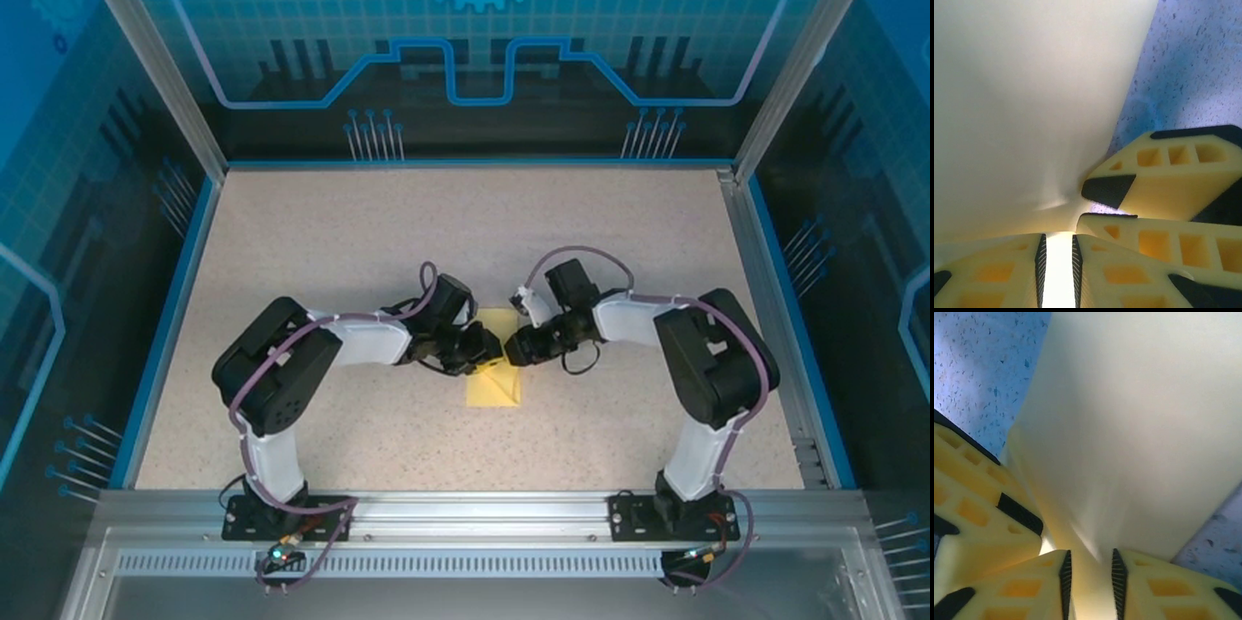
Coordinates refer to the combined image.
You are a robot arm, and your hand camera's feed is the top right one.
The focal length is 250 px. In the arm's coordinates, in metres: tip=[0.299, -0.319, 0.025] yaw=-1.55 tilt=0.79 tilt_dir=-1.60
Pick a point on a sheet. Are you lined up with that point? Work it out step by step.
Sheet: at (992, 109)
Going straight down, the gripper lands at: (1034, 224)
Gap right in the picture ~ -0.012 m
Gap up in the picture ~ 0.052 m
Picture right, in the arm's axes = (cos(yaw), sin(yaw)) = (cos(-1.55), sin(-1.55)) = (0.021, -1.000)
Picture up, in the arm's axes = (-sin(yaw), cos(yaw)) = (1.000, 0.021)
Move = gap right * picture right + gap up * picture up = -0.012 * (0.021, -1.000) + 0.052 * (1.000, 0.021) = (0.052, 0.013) m
Goal = tip + move = (0.299, -0.319) + (0.052, 0.013) = (0.351, -0.306) m
Length of the move = sqrt(0.052**2 + 0.013**2) = 0.054 m
Lined up (within 0.02 m)? 0.054 >= 0.02, so no
